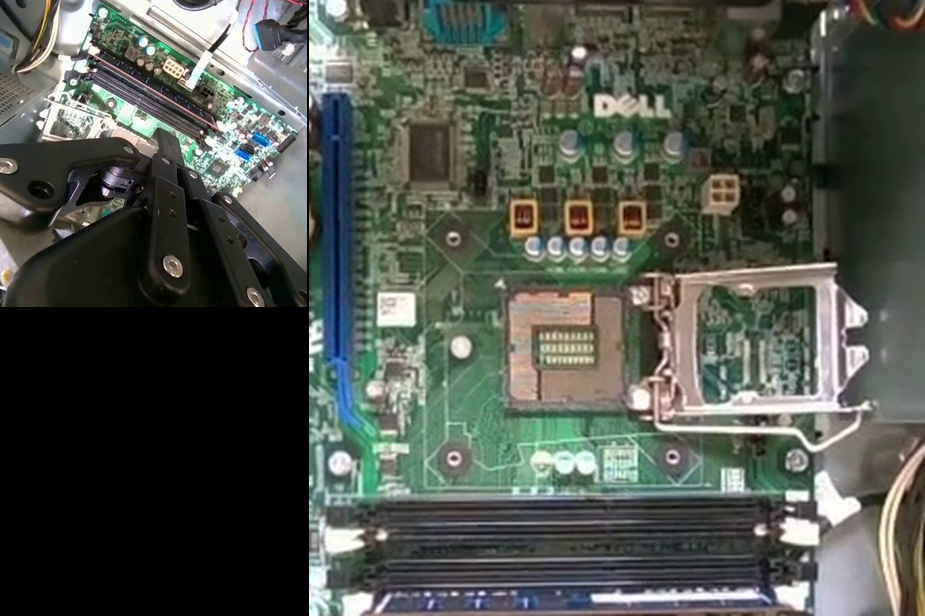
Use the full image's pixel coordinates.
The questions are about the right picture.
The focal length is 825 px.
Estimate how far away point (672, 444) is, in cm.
28.5
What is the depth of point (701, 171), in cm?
28.4
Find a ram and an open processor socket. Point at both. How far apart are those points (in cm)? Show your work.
Ram: pixel (576, 596), depth ≈ 26.9 cm
Open processor socket: pixel (566, 344), depth ≈ 28.3 cm
Gap across the image ≈ 8.4 cm
Depth gap = 28.3 − 26.9 = 1.4 cm
Distance = √(gap across the image² + depth gap²) = √(8.4² + 1.4²) = 8.5 cm
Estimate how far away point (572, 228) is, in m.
0.279
